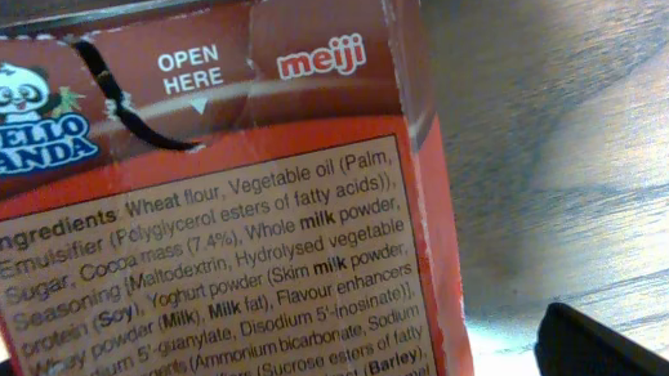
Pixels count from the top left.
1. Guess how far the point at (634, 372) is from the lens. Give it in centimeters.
About 6.5 cm.
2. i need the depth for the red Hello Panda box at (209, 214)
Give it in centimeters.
About 5.6 cm from the camera.
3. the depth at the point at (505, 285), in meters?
That's 0.105 m.
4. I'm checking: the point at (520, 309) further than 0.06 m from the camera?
Yes
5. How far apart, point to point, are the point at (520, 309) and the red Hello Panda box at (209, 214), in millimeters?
It's about 86 mm.
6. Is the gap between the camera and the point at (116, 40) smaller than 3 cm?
No
